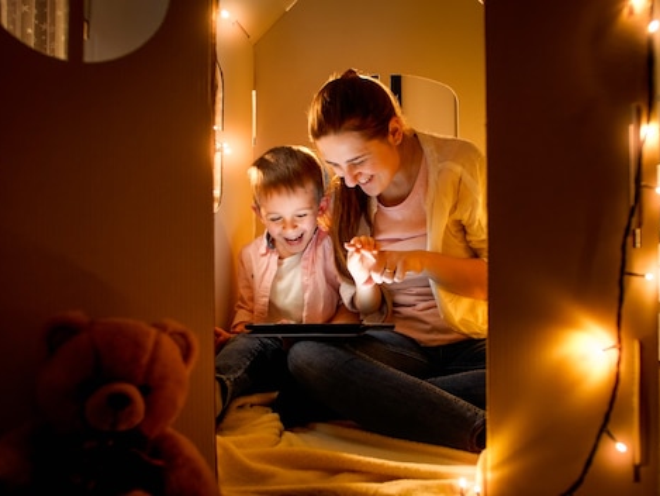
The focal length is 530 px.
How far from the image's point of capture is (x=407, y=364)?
42.9 inches

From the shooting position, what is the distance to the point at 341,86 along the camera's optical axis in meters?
1.18

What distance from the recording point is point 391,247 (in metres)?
1.31

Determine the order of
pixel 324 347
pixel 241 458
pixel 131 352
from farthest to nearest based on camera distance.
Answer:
pixel 324 347, pixel 241 458, pixel 131 352

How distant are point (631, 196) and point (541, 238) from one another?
115mm

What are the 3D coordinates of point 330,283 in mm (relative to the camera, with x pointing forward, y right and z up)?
(1425, 0, -96)

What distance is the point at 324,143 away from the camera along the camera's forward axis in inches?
47.3

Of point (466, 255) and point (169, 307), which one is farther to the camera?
point (466, 255)

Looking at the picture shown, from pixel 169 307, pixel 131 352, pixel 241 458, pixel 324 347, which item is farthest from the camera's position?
pixel 324 347

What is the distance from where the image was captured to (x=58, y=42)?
1.16 meters

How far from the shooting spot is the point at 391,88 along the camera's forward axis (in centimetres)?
175

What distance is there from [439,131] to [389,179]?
0.63 m

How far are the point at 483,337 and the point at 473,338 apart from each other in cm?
3

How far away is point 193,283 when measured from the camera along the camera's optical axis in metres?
0.66

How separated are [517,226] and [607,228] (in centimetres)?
11

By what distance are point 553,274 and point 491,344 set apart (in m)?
0.11

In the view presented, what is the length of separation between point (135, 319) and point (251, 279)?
92 centimetres

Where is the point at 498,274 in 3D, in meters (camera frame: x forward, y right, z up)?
(0.64, 0.20, -0.03)

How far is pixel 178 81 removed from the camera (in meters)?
0.66

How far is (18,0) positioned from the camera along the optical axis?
112 centimetres

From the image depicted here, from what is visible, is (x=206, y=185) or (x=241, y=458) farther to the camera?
(x=241, y=458)

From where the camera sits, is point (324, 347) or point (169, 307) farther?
point (324, 347)

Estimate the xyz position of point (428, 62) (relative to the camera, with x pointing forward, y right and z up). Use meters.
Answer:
(1.83, 0.34, 0.64)
